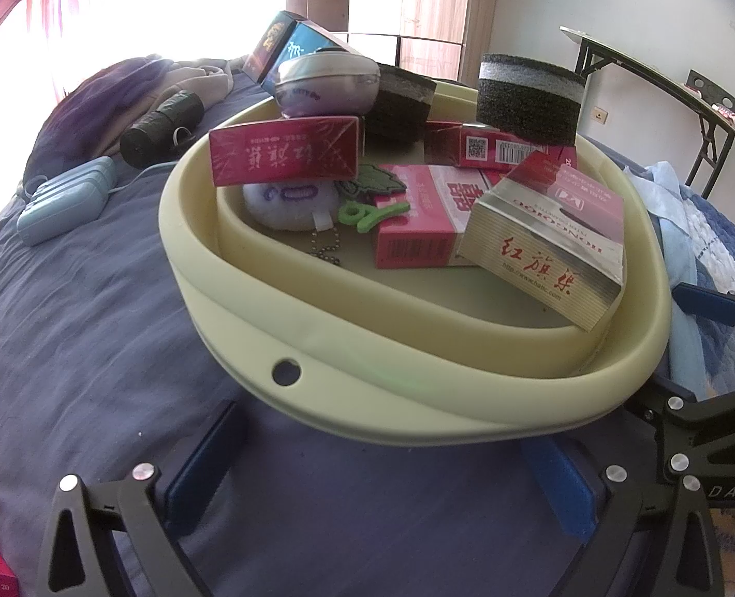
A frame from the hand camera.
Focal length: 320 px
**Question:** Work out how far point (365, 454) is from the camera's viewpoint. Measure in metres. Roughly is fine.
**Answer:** It's 0.09 metres away.

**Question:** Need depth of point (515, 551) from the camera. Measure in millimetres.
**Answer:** Approximately 70 millimetres.

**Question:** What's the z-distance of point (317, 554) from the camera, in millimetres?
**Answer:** About 71 millimetres.

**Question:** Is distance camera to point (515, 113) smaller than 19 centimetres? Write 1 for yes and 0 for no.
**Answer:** 1

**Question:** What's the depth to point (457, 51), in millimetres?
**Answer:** 1183 millimetres or so.

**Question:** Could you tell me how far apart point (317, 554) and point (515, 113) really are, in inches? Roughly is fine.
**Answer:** Approximately 8 inches.

